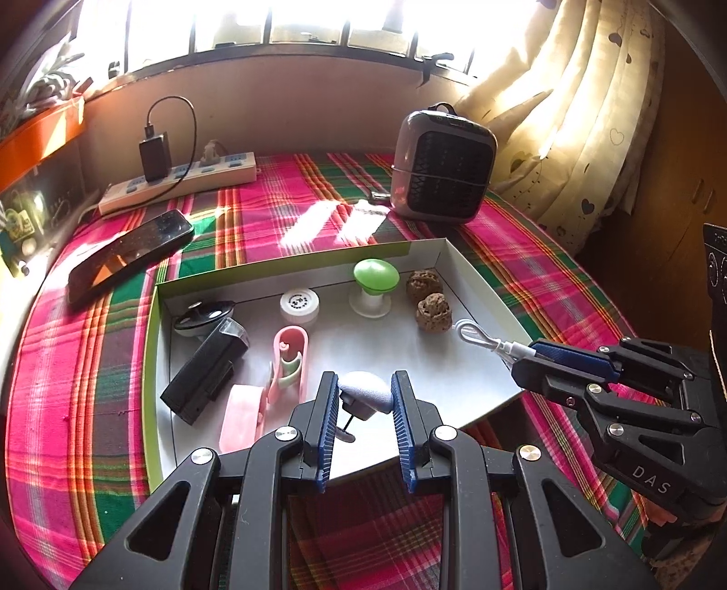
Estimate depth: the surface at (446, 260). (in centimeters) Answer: Roughly 24.3 cm
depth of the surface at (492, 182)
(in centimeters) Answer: Roughly 55.8 cm
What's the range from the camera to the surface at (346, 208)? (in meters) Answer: Roughly 0.315 m
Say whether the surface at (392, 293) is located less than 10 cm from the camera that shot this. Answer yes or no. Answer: No
